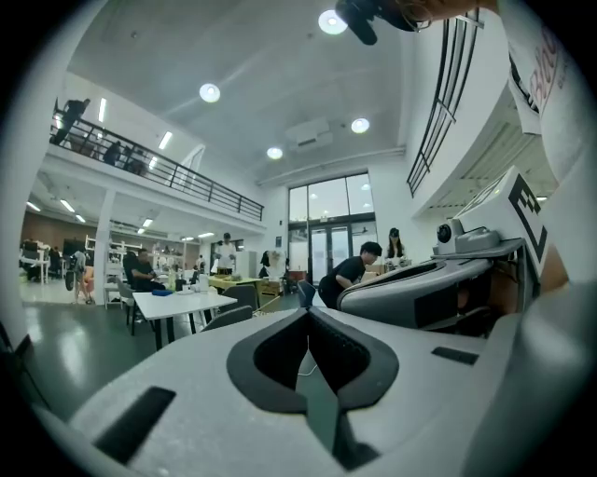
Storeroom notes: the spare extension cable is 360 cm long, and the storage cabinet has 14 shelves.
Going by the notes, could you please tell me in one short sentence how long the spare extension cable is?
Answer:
The spare extension cable is 360 cm long.
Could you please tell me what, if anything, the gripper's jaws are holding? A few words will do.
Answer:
Nothing, they look empty
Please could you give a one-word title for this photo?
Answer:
Workspace
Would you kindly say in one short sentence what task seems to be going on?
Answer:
No clear task is under way with the gripper, while people sit, stand and work around the room.
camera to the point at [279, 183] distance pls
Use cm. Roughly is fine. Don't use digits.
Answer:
five hundred ninety-six centimetres
